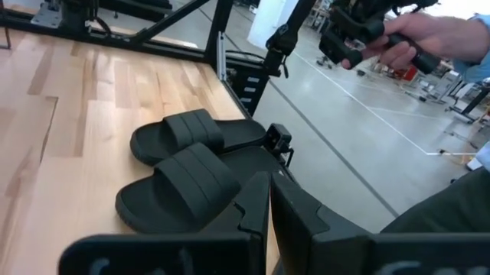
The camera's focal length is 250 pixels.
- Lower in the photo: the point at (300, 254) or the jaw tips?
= the point at (300, 254)
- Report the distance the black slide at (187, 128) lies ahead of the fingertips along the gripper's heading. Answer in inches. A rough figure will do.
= 10
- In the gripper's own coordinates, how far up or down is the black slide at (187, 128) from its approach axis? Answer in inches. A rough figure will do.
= 2 down
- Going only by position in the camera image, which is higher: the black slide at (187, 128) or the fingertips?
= the black slide at (187, 128)
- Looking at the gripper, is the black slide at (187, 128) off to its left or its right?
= left
